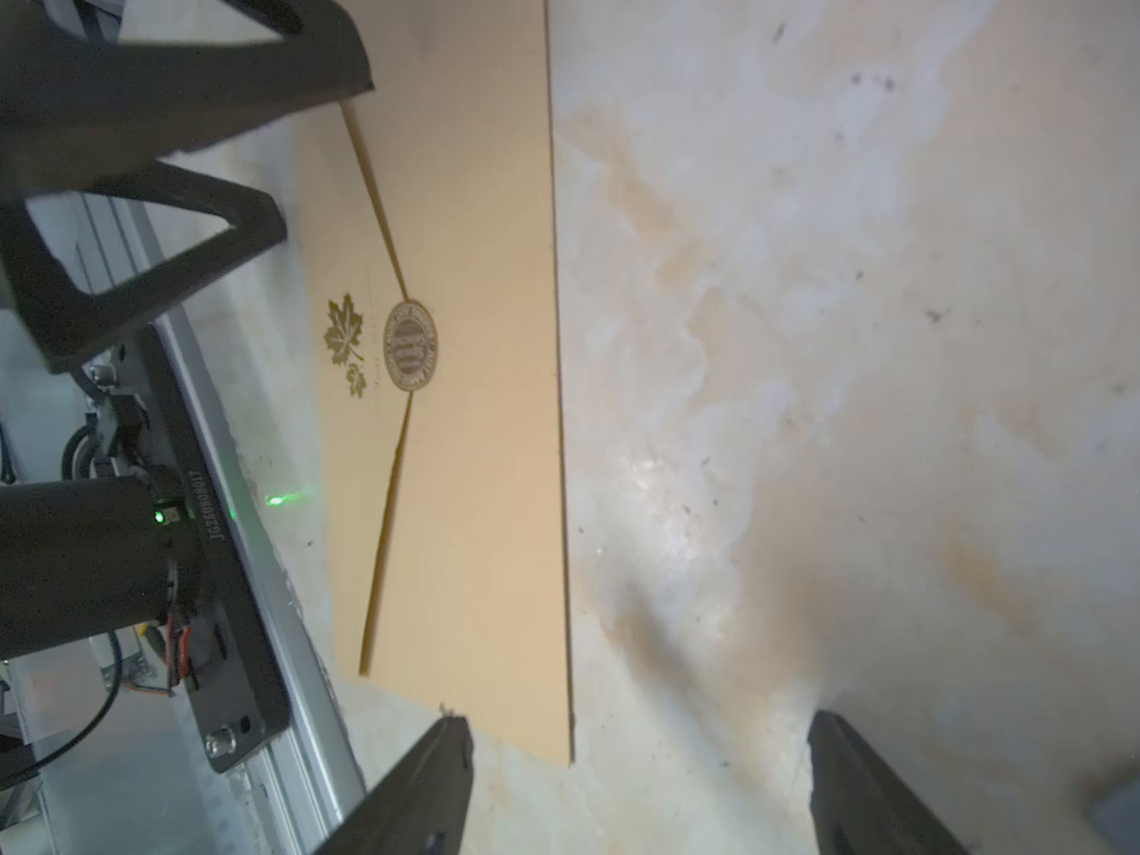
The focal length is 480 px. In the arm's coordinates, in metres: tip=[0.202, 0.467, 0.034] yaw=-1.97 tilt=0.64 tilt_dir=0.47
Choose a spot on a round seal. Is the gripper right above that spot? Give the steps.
Round seal: at (409, 345)
Spot straight below the gripper: (680, 687)
Error right in the image ≈ -0.089 m
Error up in the image ≈ 0.077 m
Image right, in the arm's axes = (cos(yaw), sin(yaw)) = (cos(-1.97), sin(-1.97)) = (-0.389, -0.921)
Image up, in the arm's axes = (-sin(yaw), cos(yaw)) = (0.921, -0.389)
Move = error right × image right + error up × image up = -0.089 × (-0.389, -0.921) + 0.077 × (0.921, -0.389) = (0.106, 0.052) m
Target = tip + move = (0.202, 0.467) + (0.106, 0.052) = (0.308, 0.519) m
Length of the move = √(0.106² + 0.052²) = 0.118 m
Lined up (within 0.02 m)? 0.118 ≥ 0.02, so no
